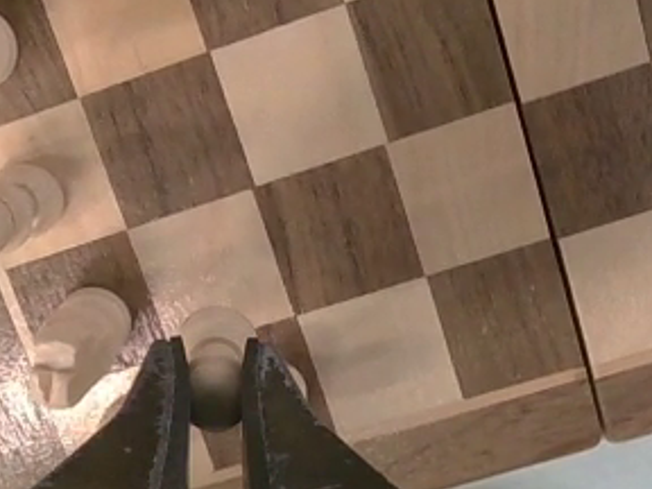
How much further from the camera does the spot at pixel 93,157 appear to be than the pale knight at 75,349 in inches? Round it. Answer: 1 inch.
How far off is the spot at pixel 333,98 from whoever took this picture in inches? Round it. Answer: 7 inches.
Straight-line distance, the spot at pixel 333,98 to the pale knight at 75,349 in inches? Round it. Answer: 3 inches.
Of the spot at pixel 297,64 and the spot at pixel 10,241, is the latter farther from the camera? Answer: No.
How far is the spot at pixel 315,177 from me, looking through this camera in inches? Round it. Answer: 8 inches.
depth of the spot at pixel 277,35
[inches] Round it. Answer: 7 inches.
distance camera the spot at pixel 306,331
[inches] Round it. Answer: 8 inches.
